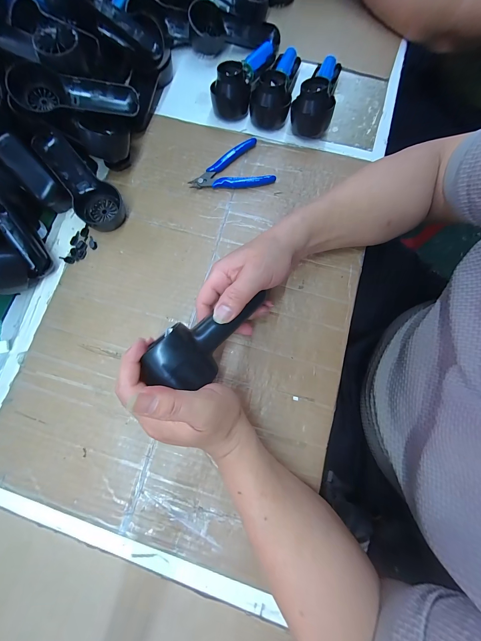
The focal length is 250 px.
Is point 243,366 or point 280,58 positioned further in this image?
point 280,58

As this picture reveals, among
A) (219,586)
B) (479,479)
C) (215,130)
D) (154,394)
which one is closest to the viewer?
(154,394)

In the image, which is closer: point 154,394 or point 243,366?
point 154,394

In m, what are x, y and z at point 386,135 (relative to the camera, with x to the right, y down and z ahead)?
(0.228, -0.294, 0.386)

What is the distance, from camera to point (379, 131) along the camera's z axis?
1.273 feet

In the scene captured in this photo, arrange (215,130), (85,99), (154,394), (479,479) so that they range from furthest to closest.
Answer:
(215,130)
(85,99)
(479,479)
(154,394)

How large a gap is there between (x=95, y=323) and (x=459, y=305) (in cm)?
42.8

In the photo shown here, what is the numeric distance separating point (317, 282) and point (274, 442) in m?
0.21

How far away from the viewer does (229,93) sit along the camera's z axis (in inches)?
13.59

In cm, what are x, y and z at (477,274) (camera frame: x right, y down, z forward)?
(24.7, -5.0, 27.3)

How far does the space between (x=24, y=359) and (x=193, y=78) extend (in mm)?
512

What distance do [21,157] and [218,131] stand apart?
0.28 m

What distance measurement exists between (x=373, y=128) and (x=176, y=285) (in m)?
0.40

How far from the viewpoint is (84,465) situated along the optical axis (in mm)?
288

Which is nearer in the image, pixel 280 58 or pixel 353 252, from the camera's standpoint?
pixel 353 252

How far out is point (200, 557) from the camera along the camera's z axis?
0.28 metres

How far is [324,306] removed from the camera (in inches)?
13.14

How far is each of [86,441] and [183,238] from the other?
28.3cm

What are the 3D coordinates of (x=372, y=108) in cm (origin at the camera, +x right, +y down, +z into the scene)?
(21.2, -34.5, 39.4)

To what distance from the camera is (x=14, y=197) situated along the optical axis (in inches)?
12.23

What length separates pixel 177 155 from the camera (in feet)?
1.20

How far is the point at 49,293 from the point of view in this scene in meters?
0.33

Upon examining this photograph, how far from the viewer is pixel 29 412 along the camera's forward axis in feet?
0.97
